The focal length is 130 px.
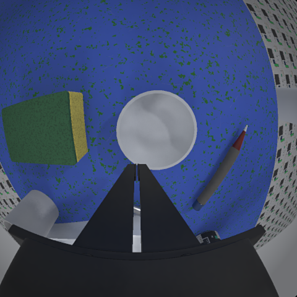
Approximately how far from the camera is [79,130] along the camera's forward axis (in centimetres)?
13.0

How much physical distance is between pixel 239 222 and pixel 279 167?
6.611 feet

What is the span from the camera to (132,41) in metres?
0.12

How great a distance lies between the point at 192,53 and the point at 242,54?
0.08 metres

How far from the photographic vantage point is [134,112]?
13.6 cm

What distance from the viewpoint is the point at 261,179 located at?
19.4cm

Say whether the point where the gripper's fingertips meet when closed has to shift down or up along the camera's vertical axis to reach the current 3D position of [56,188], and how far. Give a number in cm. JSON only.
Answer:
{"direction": "down", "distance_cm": 4.9}

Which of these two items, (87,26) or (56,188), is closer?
(87,26)

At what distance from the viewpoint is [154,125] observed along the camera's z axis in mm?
148

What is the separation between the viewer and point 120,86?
5.31 inches

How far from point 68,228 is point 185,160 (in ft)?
0.77

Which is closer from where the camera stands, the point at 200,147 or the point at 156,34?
the point at 156,34

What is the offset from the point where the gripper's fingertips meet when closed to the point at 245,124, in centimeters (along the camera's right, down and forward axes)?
(15.2, -5.1, 2.9)

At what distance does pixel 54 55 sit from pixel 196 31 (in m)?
0.18

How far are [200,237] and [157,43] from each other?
0.32m

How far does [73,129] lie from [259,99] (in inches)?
9.84

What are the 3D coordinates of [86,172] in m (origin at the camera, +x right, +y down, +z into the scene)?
(-0.084, 0.033, 0.167)

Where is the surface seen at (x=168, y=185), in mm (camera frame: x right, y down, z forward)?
(28, 52, 180)

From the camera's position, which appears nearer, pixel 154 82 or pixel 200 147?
pixel 154 82

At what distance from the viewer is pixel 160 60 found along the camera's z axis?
0.417ft

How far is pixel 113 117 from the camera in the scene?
14.6cm

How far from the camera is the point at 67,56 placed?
0.12 metres

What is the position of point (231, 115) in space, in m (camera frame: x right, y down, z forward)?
(0.111, -0.043, 0.152)

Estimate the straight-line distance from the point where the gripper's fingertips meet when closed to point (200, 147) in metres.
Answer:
0.09

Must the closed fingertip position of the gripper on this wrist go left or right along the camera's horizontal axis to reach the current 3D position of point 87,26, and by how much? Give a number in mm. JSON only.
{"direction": "left", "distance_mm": 59}
